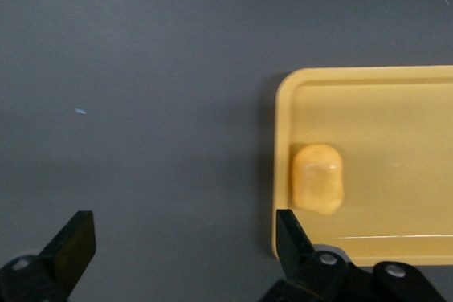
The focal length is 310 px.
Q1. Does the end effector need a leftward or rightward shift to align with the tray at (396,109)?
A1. right

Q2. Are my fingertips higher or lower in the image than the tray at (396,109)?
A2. lower

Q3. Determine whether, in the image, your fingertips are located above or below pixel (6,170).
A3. below

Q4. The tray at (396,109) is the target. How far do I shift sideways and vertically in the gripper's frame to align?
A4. 9.8 in right, then 1.8 in up

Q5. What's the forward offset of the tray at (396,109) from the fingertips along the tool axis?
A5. around 9.0 in

